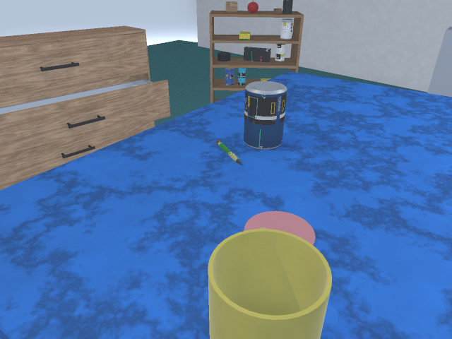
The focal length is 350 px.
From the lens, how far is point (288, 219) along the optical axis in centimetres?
45.0

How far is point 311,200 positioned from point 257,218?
9.5 cm

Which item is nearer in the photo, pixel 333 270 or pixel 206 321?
pixel 206 321

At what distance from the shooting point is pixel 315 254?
251 mm

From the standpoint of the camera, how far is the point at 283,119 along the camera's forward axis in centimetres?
63.1

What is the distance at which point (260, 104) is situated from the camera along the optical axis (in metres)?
0.60

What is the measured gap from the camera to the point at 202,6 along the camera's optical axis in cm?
545.2

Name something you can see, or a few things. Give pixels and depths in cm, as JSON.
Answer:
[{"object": "can", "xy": [264, 114], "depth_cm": 60.6}, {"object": "pen", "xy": [229, 152], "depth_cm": 61.4}]

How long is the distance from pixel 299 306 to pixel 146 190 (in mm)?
304

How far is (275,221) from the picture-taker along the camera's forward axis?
0.45 metres

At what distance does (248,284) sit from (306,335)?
8.6cm

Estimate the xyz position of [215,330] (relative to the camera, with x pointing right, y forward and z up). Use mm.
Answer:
(-7, 237, -110)

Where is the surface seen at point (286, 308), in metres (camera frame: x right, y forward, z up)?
(0.052, 0.300, -0.120)

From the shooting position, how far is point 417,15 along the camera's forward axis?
3.40 metres

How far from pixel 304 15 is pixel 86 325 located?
455.9 centimetres

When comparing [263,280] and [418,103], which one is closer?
[263,280]

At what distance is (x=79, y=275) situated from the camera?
369 millimetres

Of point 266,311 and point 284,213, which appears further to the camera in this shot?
point 284,213
